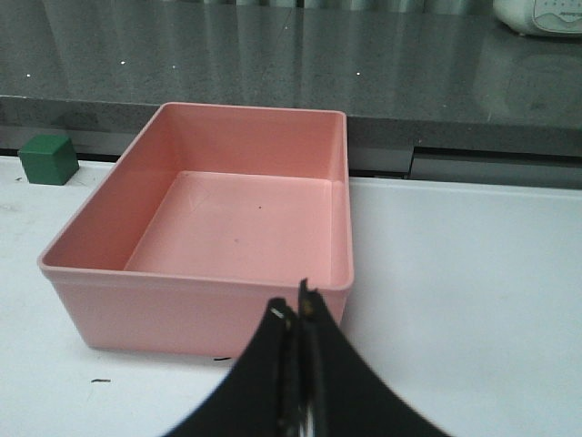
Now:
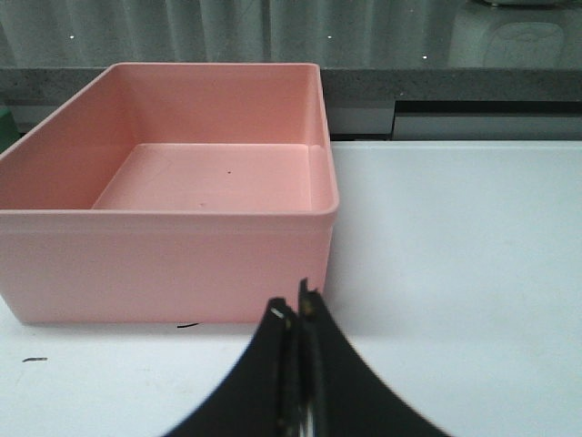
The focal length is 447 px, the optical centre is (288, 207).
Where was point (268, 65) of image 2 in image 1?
[300, 110]
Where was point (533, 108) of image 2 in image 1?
[543, 159]
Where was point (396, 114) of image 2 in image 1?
[415, 155]
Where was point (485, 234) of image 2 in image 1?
[482, 287]
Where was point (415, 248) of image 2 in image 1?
[418, 297]
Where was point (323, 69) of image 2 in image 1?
[349, 116]
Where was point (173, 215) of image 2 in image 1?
[219, 282]
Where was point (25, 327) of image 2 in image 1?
[91, 349]
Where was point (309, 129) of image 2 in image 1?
[333, 169]
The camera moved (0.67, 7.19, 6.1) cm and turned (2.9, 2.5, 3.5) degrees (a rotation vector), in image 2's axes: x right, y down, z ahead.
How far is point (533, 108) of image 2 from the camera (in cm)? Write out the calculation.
In image 1: (543, 159)
Lens distortion: small
With the camera's turn undone = (543, 159) rotated by (-2.9, -2.5, -3.5) degrees = (514, 168)
Disparity in y = 168 − 108 = 60 px
Pixels from centre = 168 − 207 = -39 px
Depth = (focal length × move down − pixels from centre × move ahead) / disparity = (447 × 7.19 − (-39) × 6.1) / 60 = (3213.93 − (-237.9)) / 60 = 3451.83 / 60 = 57.5 cm
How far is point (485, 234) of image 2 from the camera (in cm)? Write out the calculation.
In image 1: (482, 287)
Lens distortion: small
With the camera's turn undone = (482, 287) rotated by (-2.9, -2.5, -3.5) degrees = (466, 298)
Disparity in y = 298 − 234 = 64 px
Pixels from centre = 298 − 207 = 91 px
Depth = (focal length × move down − pixels from centre × move ahead) / disparity = (447 × 7.19 − 91 × 6.1) / 64 = (3213.93 − 555.1) / 64 = 2658.83 / 64 = 41.5 cm
